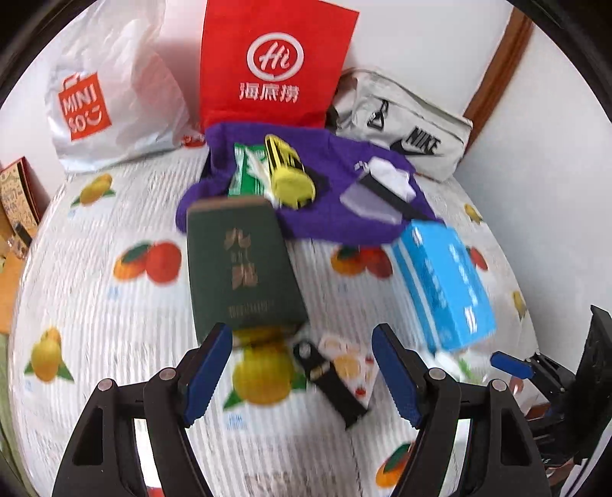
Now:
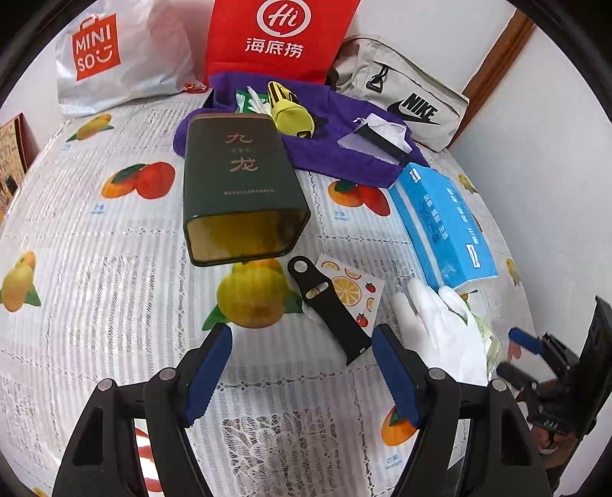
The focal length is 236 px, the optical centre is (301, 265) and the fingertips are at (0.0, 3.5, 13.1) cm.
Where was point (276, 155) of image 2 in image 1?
[275, 256]
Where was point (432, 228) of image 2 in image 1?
[431, 293]
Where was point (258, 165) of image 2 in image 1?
[258, 275]
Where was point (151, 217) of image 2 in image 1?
[164, 306]
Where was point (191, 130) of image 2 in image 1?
[189, 223]
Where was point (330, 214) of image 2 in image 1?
[332, 288]
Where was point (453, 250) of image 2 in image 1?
[450, 318]
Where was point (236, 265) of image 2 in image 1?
[247, 350]
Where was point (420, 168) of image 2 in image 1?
[423, 226]
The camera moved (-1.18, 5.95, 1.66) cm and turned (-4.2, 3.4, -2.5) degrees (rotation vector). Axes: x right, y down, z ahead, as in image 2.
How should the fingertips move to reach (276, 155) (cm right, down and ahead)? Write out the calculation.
Match in image 1: (275, 256)
Lens distortion: too large to triangulate
Depth by eye ≈ 15.8 cm
Right of the camera ≈ -1.8 cm
Down from the camera ≈ -8.1 cm
From the fingertips = (right, down, depth) − fingertips = (-1.8, -8.1, 15.8) − (0.0, 3.5, 13.1) = (-1.8, -11.6, 2.7) cm
Would the fingertips close on that exact spot? no
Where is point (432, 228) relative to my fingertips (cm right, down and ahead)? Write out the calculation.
Match in image 1: (431, 293)
Lens distortion: too large to triangulate
Depth by eye ≈ 22.2 cm
Right of the camera ≈ 13.9 cm
Down from the camera ≈ -4.0 cm
From the fingertips = (right, down, depth) − fingertips = (13.9, -4.0, 22.2) − (0.0, 3.5, 13.1) = (13.9, -7.5, 9.1) cm
Would the fingertips close on that exact spot? no
